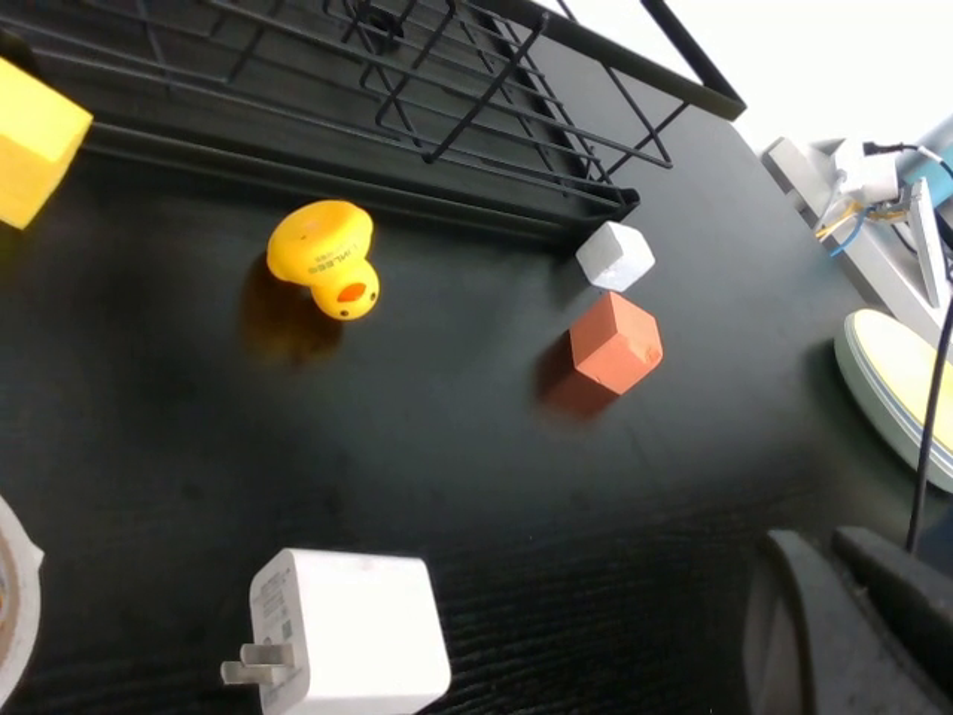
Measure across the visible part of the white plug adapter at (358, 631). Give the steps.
Real size ~ 5.9 cm
Edge pixels: (252, 631), (442, 631)
Size in the image = 442 - 252 = 190 px
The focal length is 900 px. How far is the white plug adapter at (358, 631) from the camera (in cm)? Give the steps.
Distance from the camera = focal length * real size / size in the image = 900 * 5.9 / 190 = 27.9 cm
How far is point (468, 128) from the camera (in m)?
0.605
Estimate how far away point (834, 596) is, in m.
0.092
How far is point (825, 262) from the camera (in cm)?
97.4
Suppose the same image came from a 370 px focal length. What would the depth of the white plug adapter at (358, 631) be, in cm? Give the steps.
Distance from the camera = focal length * real size / size in the image = 370 * 5.9 / 190 = 11.5 cm
